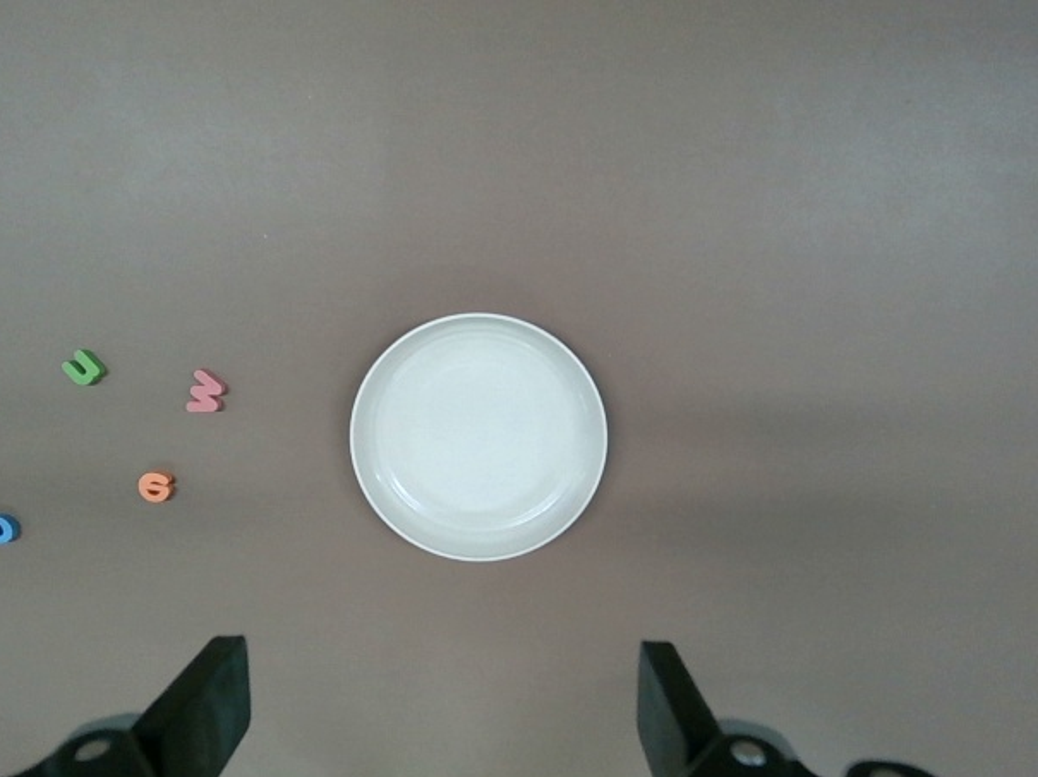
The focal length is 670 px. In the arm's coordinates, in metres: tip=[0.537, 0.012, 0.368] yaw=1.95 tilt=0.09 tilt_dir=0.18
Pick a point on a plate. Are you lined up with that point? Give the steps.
Plate: pixel (479, 421)
Going straight down, the gripper lands at: (483, 393)
Offset right in the picture ≈ -0.003 m
Offset up in the picture ≈ -0.022 m
Picture right, in the arm's axes = (cos(yaw), sin(yaw)) = (cos(1.95), sin(1.95)) = (-0.370, 0.929)
Picture up, in the arm's axes = (-sin(yaw), cos(yaw)) = (-0.929, -0.370)
Move = offset right · picture right + offset up · picture up = -0.003 · (-0.370, 0.929) + (-0.022) · (-0.929, -0.370) = (0.022, 0.005) m
New position = tip + move = (0.537, 0.012) + (0.022, 0.005) = (0.559, 0.017) m
Length of the move = √(0.022² + 0.005²) = 0.023 m
Lined up (within 0.02 m)? 0.023 ≥ 0.02, so no
